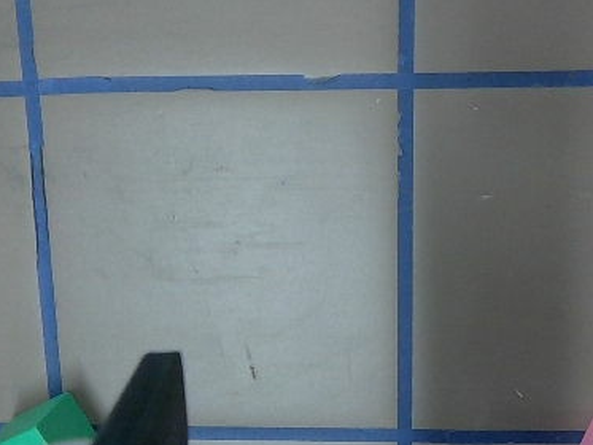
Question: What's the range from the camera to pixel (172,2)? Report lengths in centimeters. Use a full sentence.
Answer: In camera coordinates, pixel (172,2) has a depth of 47 cm.

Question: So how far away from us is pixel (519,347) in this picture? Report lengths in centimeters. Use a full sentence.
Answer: In camera coordinates, pixel (519,347) has a depth of 48 cm.

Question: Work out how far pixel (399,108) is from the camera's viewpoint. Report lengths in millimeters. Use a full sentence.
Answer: Measured from the camera, pixel (399,108) is 461 mm away.

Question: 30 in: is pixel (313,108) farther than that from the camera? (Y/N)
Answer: N.

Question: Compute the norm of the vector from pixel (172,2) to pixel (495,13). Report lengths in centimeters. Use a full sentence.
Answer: From pixel (172,2) to pixel (495,13) it is 20 cm.

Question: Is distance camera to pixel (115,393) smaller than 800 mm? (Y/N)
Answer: Y.

